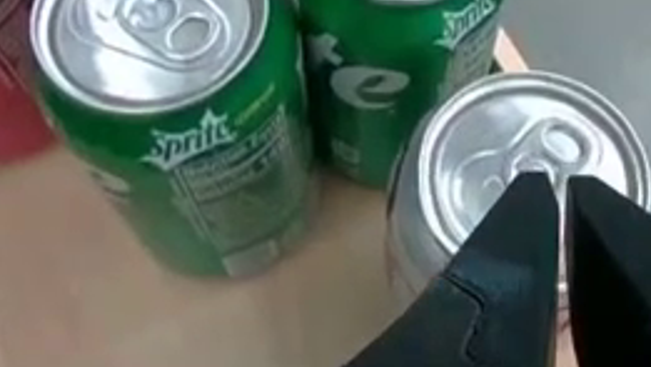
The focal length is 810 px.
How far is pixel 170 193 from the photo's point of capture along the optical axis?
0.720 ft

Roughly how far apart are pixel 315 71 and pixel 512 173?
79 millimetres

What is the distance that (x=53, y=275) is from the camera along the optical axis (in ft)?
1.004

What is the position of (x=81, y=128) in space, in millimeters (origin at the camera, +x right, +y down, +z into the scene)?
(-55, -14, 203)

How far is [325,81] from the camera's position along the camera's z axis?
0.784 ft

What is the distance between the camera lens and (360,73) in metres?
0.226

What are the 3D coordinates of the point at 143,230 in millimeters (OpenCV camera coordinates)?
(-51, 13, 257)

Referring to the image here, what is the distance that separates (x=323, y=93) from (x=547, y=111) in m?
0.081

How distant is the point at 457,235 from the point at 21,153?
0.628 ft

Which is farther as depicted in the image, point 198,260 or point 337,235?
point 337,235

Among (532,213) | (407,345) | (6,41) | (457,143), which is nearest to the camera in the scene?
(407,345)

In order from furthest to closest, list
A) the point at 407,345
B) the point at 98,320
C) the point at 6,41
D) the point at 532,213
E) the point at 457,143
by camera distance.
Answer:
the point at 98,320 → the point at 6,41 → the point at 457,143 → the point at 532,213 → the point at 407,345

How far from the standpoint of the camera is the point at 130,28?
0.657 feet

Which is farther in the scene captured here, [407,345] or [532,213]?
[532,213]

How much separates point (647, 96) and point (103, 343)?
130.3 cm

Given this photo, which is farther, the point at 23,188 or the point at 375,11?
the point at 23,188

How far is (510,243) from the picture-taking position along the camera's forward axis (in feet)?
0.271

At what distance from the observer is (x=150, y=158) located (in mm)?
203

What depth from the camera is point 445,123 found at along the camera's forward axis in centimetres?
18.7

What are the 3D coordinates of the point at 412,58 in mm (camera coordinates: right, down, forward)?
(23, -33, 215)

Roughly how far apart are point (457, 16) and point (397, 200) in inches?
2.08

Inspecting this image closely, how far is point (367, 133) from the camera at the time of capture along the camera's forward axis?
260 millimetres
